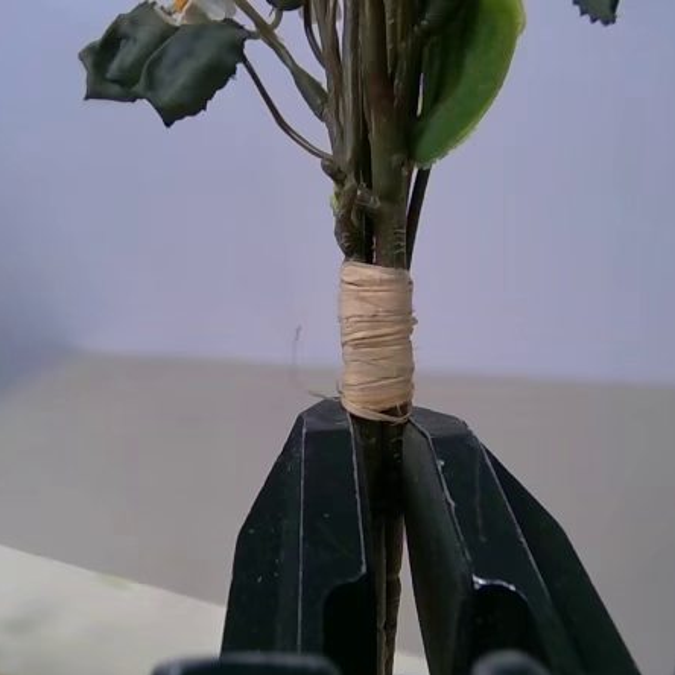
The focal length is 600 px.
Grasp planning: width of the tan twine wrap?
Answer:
~1.1 centimetres
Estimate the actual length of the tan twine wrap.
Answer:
~2.3 centimetres
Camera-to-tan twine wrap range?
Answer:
~9.1 centimetres
